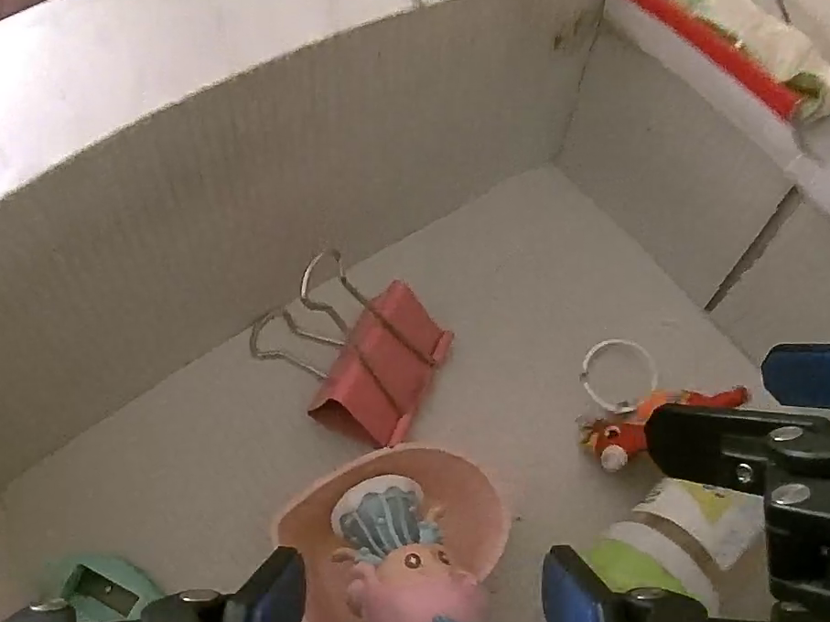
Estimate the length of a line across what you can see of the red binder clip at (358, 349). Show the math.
Physical span ≈ 4.9 cm
Edges: (312, 400), (411, 291)
Span in pixels = √((411 − 312)² + (400 − 291)²) = 147 px
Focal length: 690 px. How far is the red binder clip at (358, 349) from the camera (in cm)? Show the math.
Depth = focal length × physical span / span in pixels = 690 × 4.9 / 147 = 23.0 cm
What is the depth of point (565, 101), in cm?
26.1
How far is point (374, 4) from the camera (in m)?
0.353
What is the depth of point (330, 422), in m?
0.229
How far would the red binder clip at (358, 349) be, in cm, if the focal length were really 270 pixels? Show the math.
Depth = focal length × physical span / span in pixels = 270 × 4.9 / 147 = 9.0 cm
